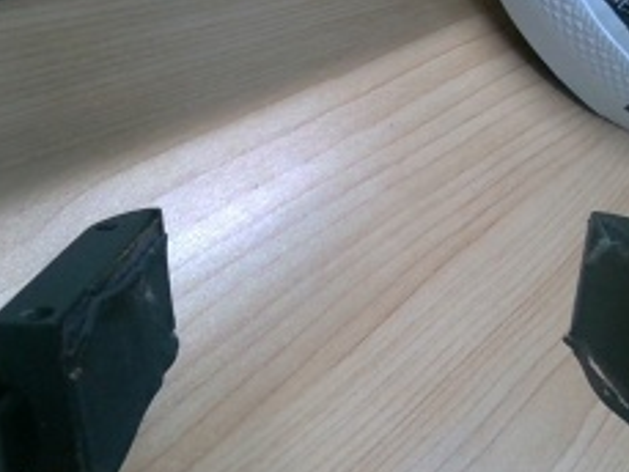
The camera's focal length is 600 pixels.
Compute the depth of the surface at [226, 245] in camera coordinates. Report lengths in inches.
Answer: Maybe 6.5 inches.
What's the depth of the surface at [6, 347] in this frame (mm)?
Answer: I'd estimate 70 millimeters.
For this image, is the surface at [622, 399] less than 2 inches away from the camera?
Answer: No.
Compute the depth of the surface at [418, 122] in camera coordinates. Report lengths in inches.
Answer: I'd estimate 8.5 inches.
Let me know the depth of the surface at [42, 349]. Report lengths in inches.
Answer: That's 2.7 inches.
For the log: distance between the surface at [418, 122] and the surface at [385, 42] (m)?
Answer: 0.036 meters
